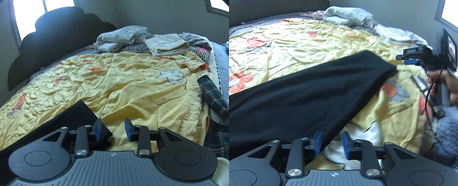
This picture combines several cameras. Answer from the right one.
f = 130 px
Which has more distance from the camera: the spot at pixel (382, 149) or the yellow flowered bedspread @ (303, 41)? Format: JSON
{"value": "yellow flowered bedspread @ (303, 41)"}
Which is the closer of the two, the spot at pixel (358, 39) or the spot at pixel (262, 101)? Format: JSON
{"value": "spot at pixel (262, 101)"}
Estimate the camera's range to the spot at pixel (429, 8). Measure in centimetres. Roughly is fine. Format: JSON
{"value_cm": 128}
